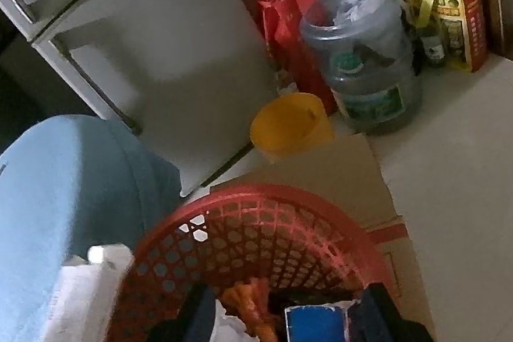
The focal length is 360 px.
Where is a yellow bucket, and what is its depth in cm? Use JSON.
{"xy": [290, 129], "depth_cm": 91.7}
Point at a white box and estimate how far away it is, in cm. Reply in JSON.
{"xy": [81, 309], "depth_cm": 17.2}
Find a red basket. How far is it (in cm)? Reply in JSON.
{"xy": [337, 219], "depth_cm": 24.0}
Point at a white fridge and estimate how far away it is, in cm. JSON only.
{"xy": [139, 18], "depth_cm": 77.6}
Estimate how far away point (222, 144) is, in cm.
111.6
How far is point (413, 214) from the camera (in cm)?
81.4
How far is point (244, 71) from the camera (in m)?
1.032
